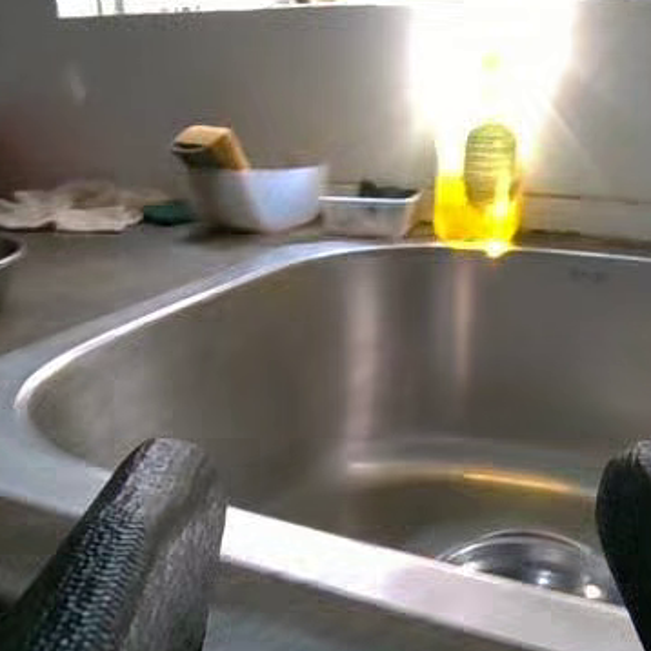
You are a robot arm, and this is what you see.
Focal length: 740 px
> So the gripper opens to 110 millimetres. Is the yellow soap bottle too wide for it? (Y/N)
N
> Going from the drain seen at (542, 559) to the yellow soap bottle seen at (479, 153), what are the camera-frame left/right, up/down and forward/back distances? Report lengths in mm.
Left 25 millimetres / up 294 millimetres / forward 90 millimetres
